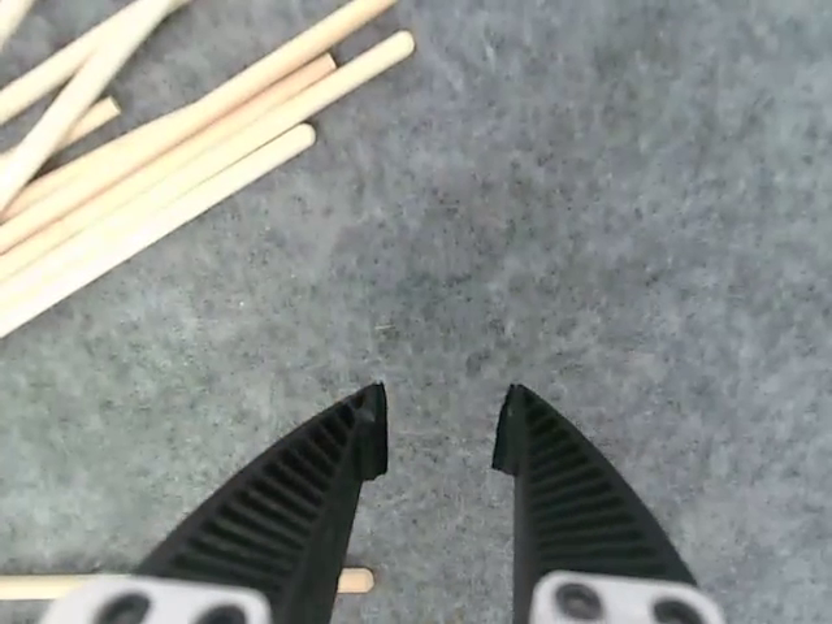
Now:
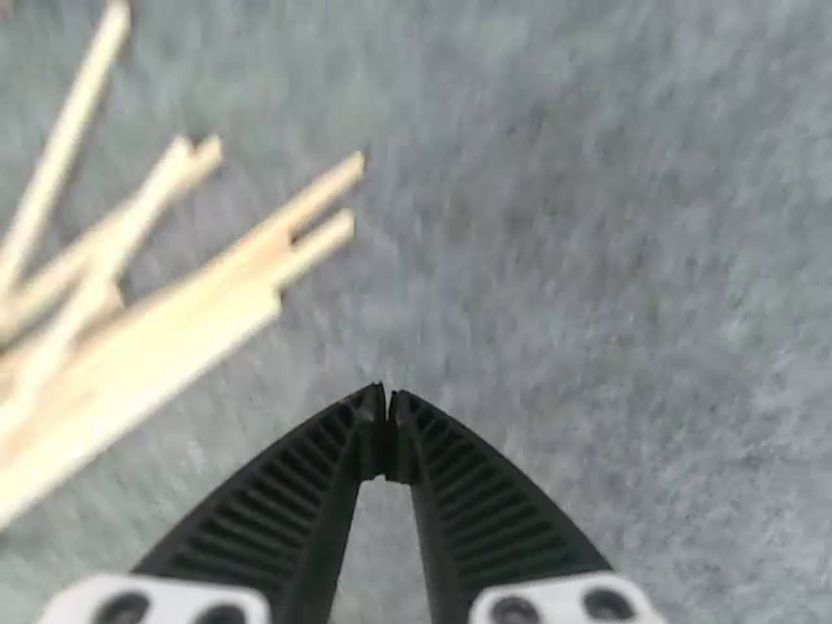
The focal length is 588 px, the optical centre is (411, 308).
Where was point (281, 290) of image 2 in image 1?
[316, 121]
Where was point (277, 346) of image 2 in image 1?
[303, 186]
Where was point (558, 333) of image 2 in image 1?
[648, 201]
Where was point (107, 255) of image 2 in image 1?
[107, 56]
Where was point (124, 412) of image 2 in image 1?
[103, 257]
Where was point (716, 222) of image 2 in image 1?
out of view
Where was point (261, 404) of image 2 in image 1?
[278, 265]
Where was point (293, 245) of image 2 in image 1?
[337, 66]
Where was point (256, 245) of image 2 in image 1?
[293, 59]
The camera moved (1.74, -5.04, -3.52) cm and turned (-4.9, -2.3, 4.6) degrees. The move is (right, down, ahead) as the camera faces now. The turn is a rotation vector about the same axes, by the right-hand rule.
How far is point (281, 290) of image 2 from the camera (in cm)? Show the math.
Same point in image 1: (316, 121)
Lens distortion: small
Corrected for the turn = (316, 121) rotated by (4.9, 2.3, -4.6) degrees = (320, 73)
Parallax in y = 73 - 290 = -217 px
Pixels from centre = 73 - 308 = -235 px
Depth = (focal length * move down - pixels from centre * move ahead) / parallax = (588 * (-5.04) - (-235) * (-3.52)) / (-217) = (-2963.52 - 827.2) / (-217) = -3790.72 / (-217) = 17.5 cm
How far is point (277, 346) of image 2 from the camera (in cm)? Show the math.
Same point in image 1: (303, 186)
Lens distortion: small
Corrected for the turn = (303, 186) rotated by (4.9, 2.3, -4.6) degrees = (314, 142)
Parallax in y = 142 - 346 = -204 px
Pixels from centre = 142 - 308 = -166 px
Depth = (focal length * move down - pixels from centre * move ahead) / parallax = (588 * (-5.04) - (-166) * (-3.52)) / (-204) = (-2963.52 - 584.32) / (-204) = -3547.84 / (-204) = 17.4 cm
